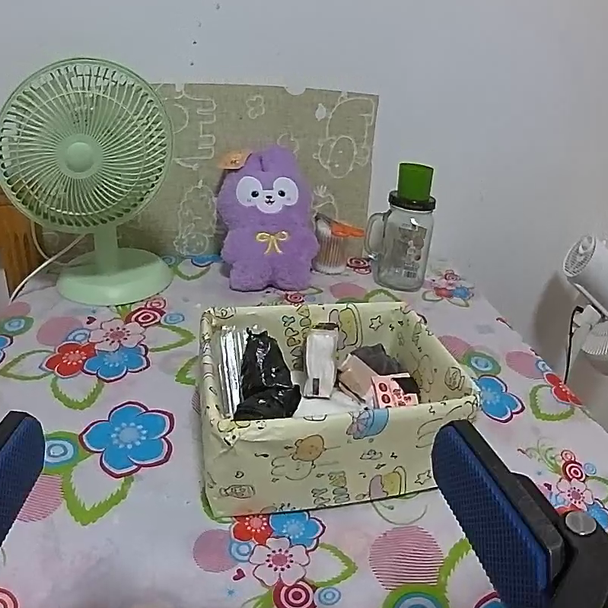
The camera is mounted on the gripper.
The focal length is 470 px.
For the purple plush at (x=269, y=227) versus the box at (x=329, y=462) in the camera frame, the vertical direction is up.
the box at (x=329, y=462) is the destination; in depth from the camera, the purple plush at (x=269, y=227) goes closer
